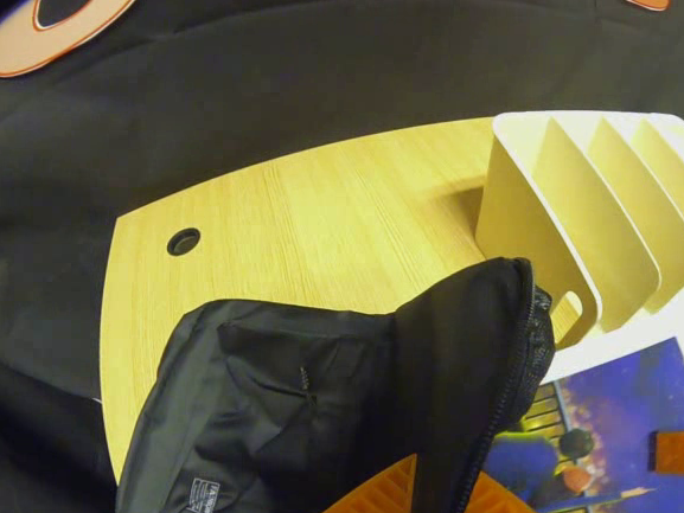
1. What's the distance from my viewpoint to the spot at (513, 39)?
50.1 cm
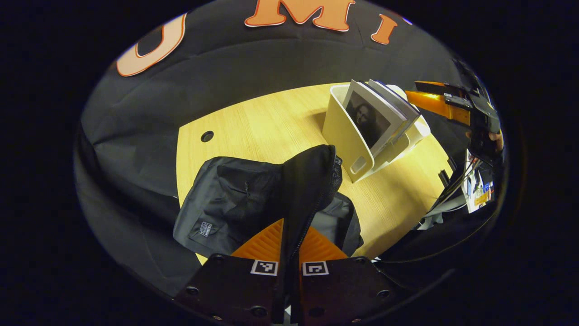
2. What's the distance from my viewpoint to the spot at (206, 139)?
49.8 cm
